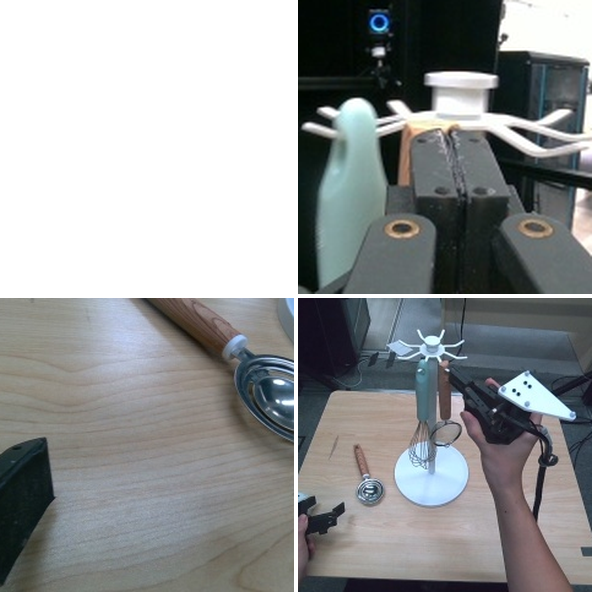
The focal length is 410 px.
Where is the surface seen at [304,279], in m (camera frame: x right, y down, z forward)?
(-0.460, 0.436, 1.310)

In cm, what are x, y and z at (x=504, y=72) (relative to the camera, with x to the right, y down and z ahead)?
(21.0, -26.5, 148.1)

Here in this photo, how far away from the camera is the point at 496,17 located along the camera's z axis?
1305 mm

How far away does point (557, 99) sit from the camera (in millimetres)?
1714

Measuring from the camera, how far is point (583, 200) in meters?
3.489

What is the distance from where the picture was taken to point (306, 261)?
4.265 ft

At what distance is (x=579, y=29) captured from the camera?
4754 mm

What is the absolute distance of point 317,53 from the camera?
4.011ft

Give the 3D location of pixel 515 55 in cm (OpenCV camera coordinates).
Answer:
(24.6, -31.9, 145.5)

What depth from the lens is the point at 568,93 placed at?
70.51 inches

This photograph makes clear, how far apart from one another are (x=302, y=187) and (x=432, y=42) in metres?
0.642

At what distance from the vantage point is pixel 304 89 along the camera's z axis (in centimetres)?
119.0

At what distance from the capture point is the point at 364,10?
1329mm
